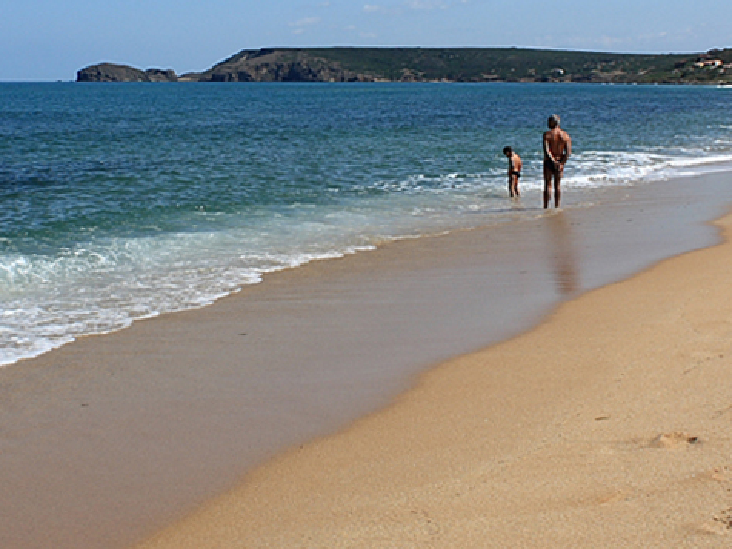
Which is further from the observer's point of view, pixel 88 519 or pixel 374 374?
pixel 374 374

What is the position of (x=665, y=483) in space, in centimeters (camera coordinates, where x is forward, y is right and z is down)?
(470, 135, 95)

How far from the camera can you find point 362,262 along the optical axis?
39.0 ft

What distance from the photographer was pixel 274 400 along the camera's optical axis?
6.47 metres

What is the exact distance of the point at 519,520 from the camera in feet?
14.4

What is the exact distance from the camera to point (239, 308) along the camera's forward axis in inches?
367

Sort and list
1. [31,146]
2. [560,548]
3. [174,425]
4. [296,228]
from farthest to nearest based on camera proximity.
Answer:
[31,146]
[296,228]
[174,425]
[560,548]

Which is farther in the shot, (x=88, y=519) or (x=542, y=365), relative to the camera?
(x=542, y=365)

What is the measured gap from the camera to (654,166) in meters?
26.1

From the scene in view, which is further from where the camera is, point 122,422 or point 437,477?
point 122,422

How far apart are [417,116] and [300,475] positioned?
6208 centimetres

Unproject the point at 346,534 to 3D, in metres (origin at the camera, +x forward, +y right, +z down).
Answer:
(4.36, -0.10, 1.15)

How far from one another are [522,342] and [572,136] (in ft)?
116

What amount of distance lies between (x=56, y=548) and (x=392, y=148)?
30.7 m

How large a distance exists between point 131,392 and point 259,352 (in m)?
1.33

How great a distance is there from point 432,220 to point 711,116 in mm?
48514

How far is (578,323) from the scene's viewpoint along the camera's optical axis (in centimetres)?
850

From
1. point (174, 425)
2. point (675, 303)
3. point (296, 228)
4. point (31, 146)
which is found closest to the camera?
point (174, 425)

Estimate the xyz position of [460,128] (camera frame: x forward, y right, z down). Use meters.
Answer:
(48.62, 4.65, -7.40)

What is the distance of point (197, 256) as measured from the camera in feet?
40.9

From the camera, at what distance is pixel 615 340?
7773mm

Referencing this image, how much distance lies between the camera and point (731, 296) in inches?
359

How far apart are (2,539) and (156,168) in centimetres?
2234
